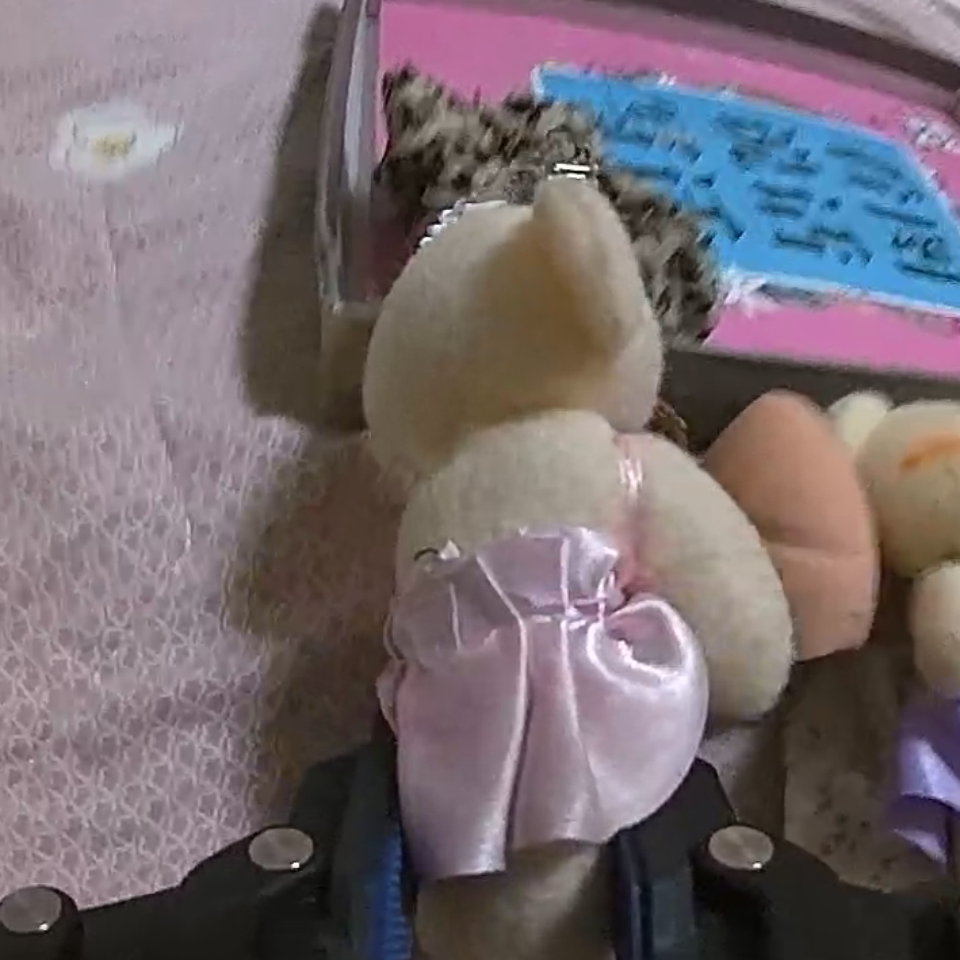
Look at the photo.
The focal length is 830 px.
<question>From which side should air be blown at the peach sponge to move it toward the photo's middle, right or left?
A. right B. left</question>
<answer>A.</answer>
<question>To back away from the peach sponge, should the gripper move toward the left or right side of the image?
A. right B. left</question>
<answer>B.</answer>
